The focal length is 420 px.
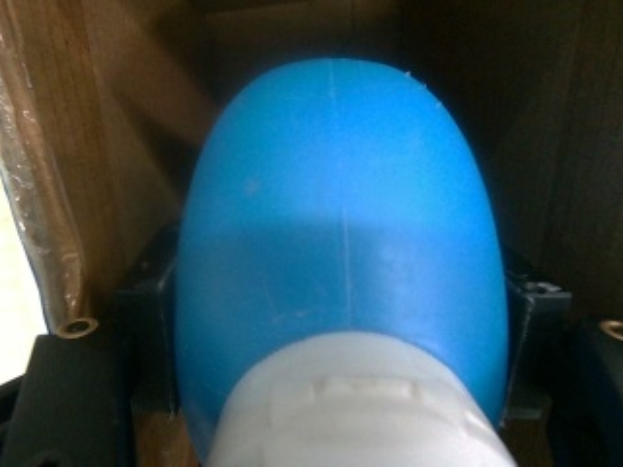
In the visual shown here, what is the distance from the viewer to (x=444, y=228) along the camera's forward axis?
0.076 m

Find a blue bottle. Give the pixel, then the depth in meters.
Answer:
(341,222), 0.071 meters

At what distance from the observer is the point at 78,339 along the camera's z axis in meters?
0.067

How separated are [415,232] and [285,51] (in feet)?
0.518

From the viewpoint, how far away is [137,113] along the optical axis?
80 millimetres

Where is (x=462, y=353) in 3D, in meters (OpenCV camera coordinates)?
(0.025, 0.020, 0.073)

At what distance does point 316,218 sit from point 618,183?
0.055m

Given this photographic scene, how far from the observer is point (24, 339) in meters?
0.268

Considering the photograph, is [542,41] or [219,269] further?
[542,41]

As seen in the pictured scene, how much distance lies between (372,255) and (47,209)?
51 mm

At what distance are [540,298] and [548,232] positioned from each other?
0.043 feet

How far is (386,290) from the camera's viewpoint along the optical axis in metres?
0.070

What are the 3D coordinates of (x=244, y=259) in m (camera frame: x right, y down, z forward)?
(-0.012, 0.004, 0.071)

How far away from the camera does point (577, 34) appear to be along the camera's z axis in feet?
0.290

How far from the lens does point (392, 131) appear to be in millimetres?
78

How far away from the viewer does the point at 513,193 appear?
116 millimetres

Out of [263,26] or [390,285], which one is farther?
[263,26]

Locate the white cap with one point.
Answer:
(355, 409)

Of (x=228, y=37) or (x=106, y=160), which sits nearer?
(x=106, y=160)
